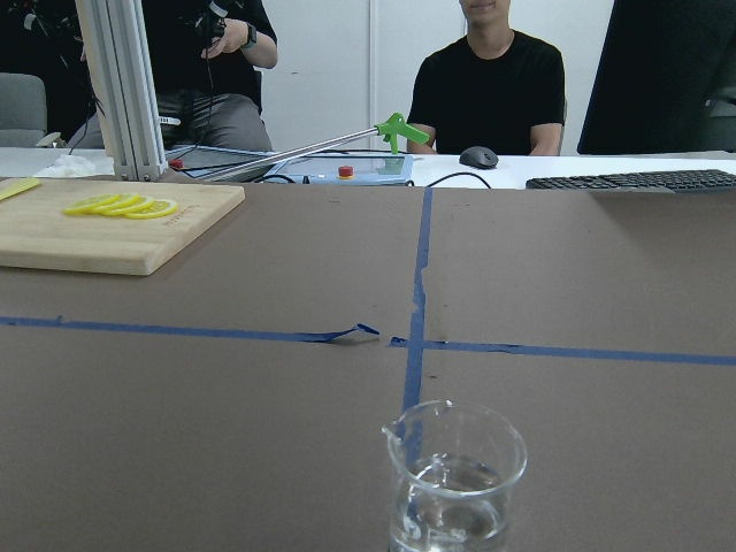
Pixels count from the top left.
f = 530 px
<question>Is the surface at (400, 352) less than 34 in from the camera? Return a boolean.</question>
<answer>true</answer>
<question>Would you say the surface at (659, 131) or the surface at (713, 334) is farther from the camera?</question>
<answer>Looks like the surface at (659, 131).</answer>
<question>Give me the depth of the surface at (444, 289). Report lengths in inches.</question>
<answer>About 18 in.</answer>
<question>I'm wondering how far the surface at (698, 163) is from the surface at (628, 439). Report lengths in inches.</question>
<answer>Somewhere around 49 in.</answer>
<question>How far does the surface at (698, 163) lie from the point of view of this shot in inches?</question>
<answer>It's 51 in away.</answer>
<question>Checking: how far is the surface at (400, 352) from the surface at (592, 396) in inches?</question>
<answer>My estimate is 5 in.</answer>
<question>I need to know if the surface at (592, 396) is closer than 5 in to the camera. Return a boolean.</question>
<answer>false</answer>
